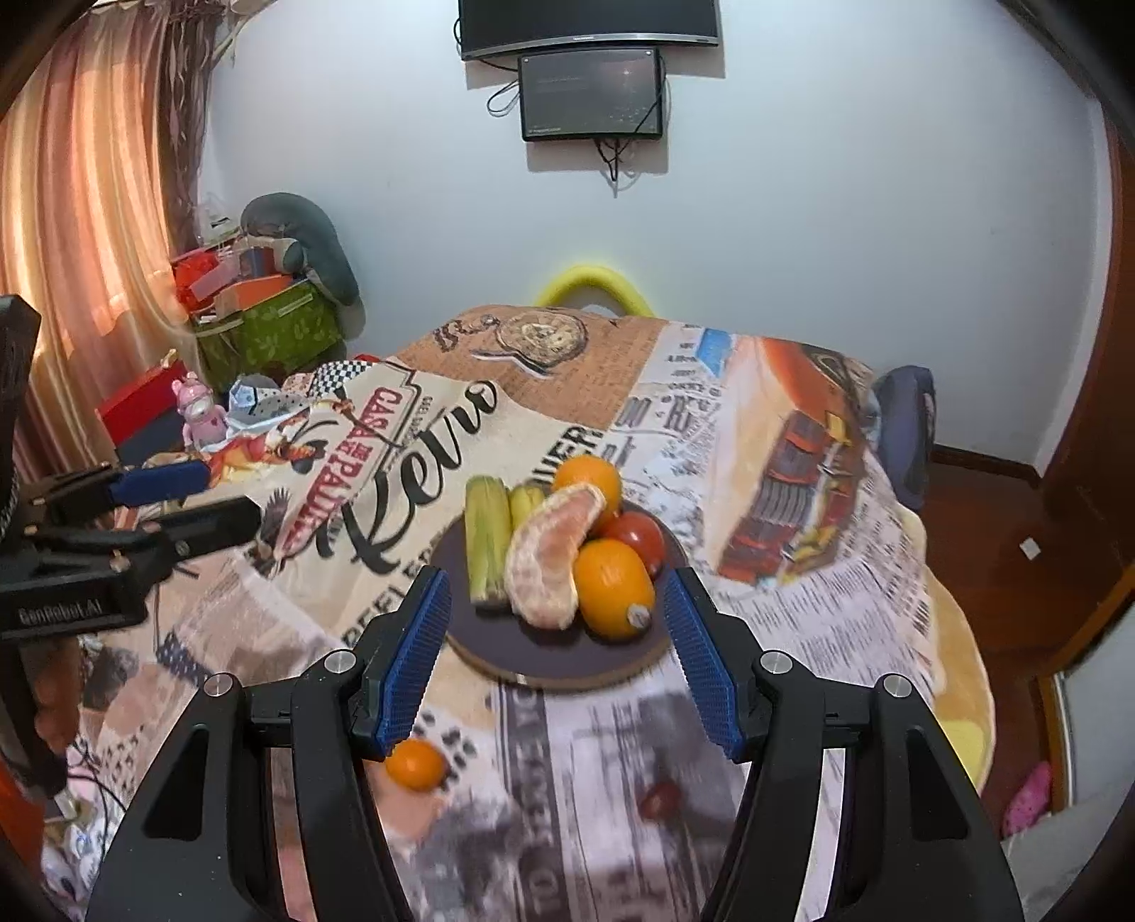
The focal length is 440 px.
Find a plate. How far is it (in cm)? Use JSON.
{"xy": [494, 642], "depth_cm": 27.2}
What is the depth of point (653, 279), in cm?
122.4
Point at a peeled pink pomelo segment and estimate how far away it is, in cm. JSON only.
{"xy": [545, 545], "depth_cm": 27.7}
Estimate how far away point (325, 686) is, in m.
0.063
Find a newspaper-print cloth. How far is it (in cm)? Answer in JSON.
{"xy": [735, 437], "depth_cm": 43.2}
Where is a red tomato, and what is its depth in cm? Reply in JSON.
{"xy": [636, 530], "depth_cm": 31.0}
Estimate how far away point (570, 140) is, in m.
1.009
